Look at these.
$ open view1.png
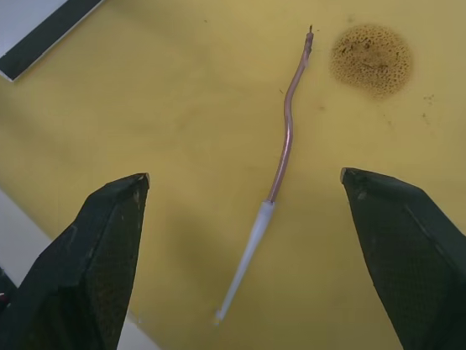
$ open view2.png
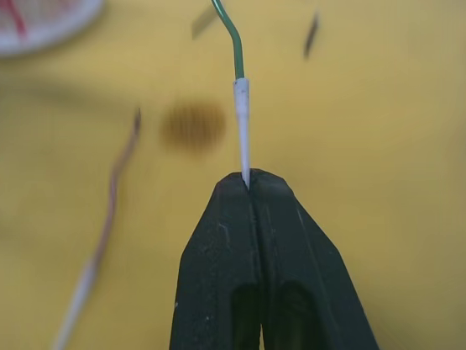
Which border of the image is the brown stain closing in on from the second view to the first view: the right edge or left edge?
right edge
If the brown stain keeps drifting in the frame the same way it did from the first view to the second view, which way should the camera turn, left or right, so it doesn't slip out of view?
left
